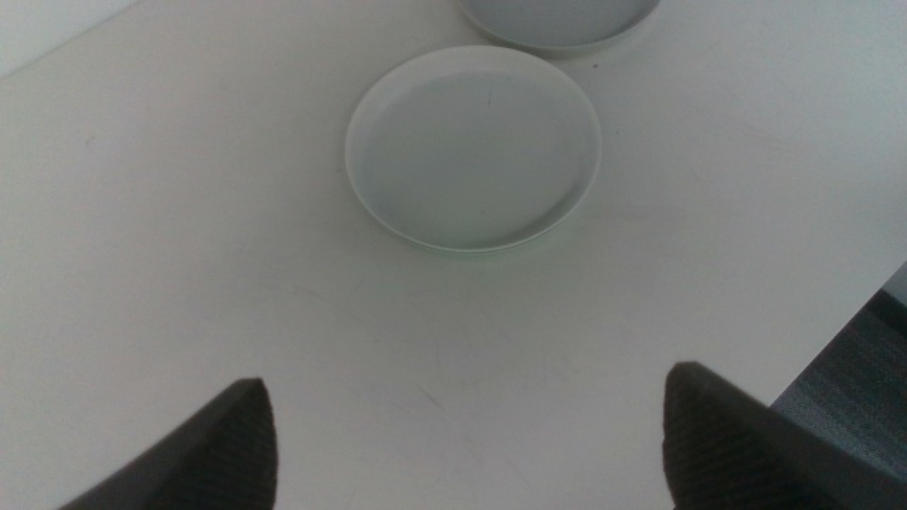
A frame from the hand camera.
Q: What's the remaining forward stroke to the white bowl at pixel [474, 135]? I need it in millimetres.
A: 408 millimeters
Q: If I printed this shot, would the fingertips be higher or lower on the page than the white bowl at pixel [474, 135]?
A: lower
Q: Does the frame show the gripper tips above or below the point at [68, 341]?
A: below
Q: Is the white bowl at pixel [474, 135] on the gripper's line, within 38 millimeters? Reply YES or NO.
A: YES
